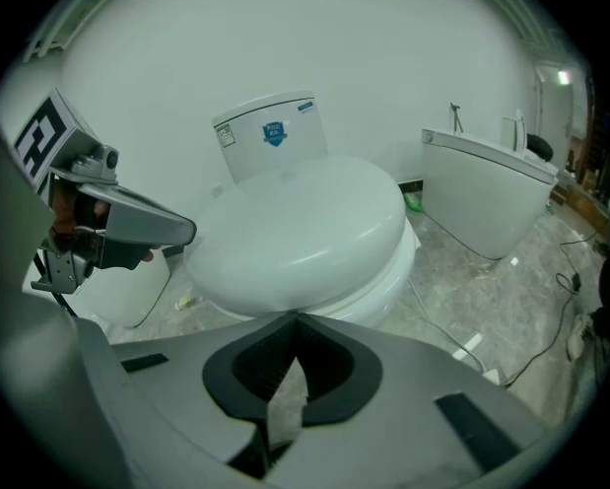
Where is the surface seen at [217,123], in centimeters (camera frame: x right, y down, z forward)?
(-26.6, -36.6, 33.6)

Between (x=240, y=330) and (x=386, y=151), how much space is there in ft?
3.78

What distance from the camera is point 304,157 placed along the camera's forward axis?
17.12 inches

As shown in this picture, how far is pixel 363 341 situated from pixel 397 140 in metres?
1.18

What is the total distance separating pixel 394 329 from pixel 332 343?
0.48m

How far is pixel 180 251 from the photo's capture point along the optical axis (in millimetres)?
1058

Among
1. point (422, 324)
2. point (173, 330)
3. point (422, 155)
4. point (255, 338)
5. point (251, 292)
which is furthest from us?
point (422, 155)

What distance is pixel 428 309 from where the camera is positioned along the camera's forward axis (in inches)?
16.14

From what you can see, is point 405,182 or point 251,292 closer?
point 251,292

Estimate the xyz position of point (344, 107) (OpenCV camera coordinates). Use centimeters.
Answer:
(22.7, -76.7, 64.8)

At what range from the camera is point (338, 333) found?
7.4cm

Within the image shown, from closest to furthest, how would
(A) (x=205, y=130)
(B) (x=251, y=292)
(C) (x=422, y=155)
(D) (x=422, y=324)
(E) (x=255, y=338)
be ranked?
1. (E) (x=255, y=338)
2. (B) (x=251, y=292)
3. (D) (x=422, y=324)
4. (A) (x=205, y=130)
5. (C) (x=422, y=155)

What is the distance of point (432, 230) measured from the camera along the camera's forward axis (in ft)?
2.22

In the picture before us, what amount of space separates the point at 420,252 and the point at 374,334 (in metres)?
0.72

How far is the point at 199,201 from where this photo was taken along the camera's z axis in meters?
0.84

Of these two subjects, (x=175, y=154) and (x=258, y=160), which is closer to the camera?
(x=258, y=160)

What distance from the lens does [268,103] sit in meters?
0.33

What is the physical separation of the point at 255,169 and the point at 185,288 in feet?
2.64

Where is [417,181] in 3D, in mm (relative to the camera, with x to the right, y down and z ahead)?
(885, -485, 963)

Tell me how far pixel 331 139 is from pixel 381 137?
1.119 ft

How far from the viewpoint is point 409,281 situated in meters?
0.51

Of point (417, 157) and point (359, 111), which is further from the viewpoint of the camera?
point (417, 157)

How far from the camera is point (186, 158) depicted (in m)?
0.67
